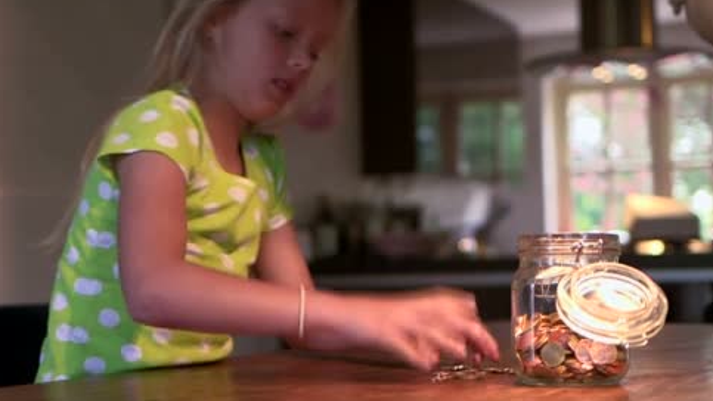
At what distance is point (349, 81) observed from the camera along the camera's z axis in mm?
3928

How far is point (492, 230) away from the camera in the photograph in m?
5.79

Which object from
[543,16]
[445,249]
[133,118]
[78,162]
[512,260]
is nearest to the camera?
[133,118]

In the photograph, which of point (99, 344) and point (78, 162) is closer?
point (99, 344)

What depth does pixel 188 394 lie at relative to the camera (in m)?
0.81

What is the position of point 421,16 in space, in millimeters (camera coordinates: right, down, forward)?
(268, -757, 4172)

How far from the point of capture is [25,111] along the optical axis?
2.36 metres

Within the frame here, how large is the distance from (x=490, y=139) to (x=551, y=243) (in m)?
4.22

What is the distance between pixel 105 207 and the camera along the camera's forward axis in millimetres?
1114

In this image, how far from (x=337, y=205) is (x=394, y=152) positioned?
0.36 m

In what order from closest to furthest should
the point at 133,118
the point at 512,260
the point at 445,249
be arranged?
1. the point at 133,118
2. the point at 512,260
3. the point at 445,249

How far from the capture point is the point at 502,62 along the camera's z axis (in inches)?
199

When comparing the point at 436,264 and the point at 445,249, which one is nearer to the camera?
the point at 436,264

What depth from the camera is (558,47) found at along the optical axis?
6.39 meters

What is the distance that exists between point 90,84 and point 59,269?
59.1 inches

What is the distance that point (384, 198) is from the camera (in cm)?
417

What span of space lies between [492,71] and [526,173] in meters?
1.58

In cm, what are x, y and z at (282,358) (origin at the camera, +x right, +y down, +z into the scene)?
(-8, 17, 113)

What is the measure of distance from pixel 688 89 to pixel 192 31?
5815mm

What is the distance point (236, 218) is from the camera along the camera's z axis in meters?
1.19

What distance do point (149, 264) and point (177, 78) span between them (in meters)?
0.36

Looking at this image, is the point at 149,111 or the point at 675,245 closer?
the point at 149,111

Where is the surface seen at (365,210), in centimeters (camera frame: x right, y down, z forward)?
(3, 4, 388)
